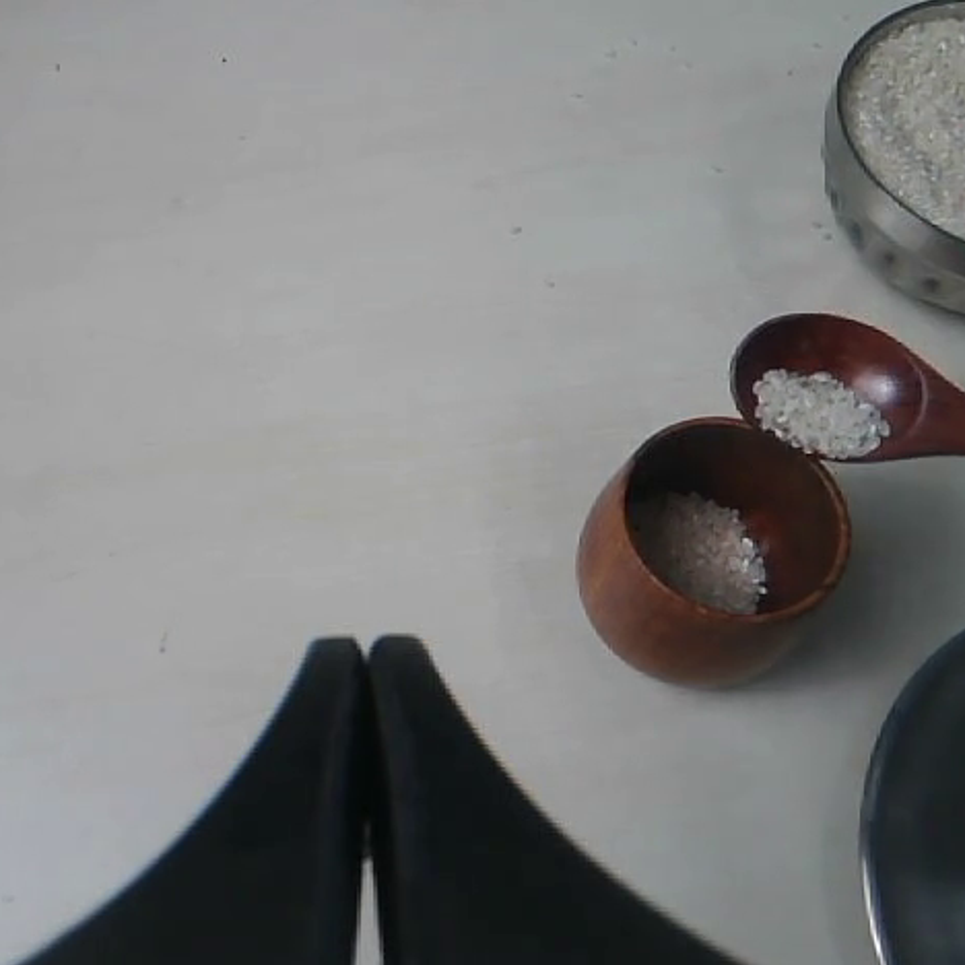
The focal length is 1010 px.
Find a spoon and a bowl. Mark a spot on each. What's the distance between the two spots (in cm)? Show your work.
Spoon: pixel (937, 419), depth ~ 30.6 cm
Bowl: pixel (679, 640), depth ~ 30.7 cm
Difference across the image ~ 10.1 cm
Depth difference = 30.7 - 30.6 = 0.1 cm
Straight-line distance = sqrt(difference across the image**2 + depth difference**2) = sqrt(10.1**2 + 0.1**2) = 10.1 cm
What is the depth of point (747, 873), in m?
0.328
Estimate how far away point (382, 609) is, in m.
0.374
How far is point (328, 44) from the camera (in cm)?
51.6
